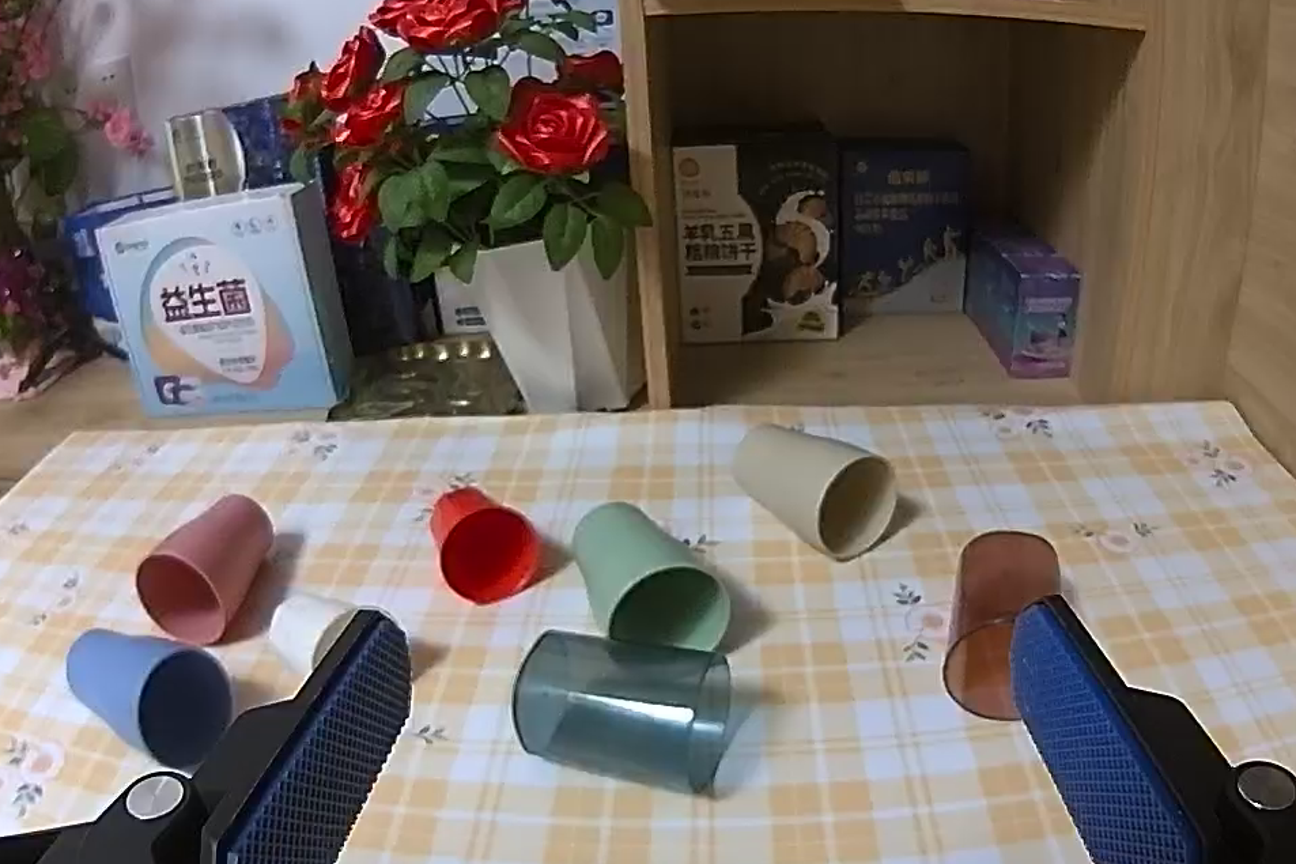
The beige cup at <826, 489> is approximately 6.2 cm in width.
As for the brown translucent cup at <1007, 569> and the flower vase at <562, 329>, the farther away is the flower vase.
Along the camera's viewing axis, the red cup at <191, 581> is 47.3 cm out.
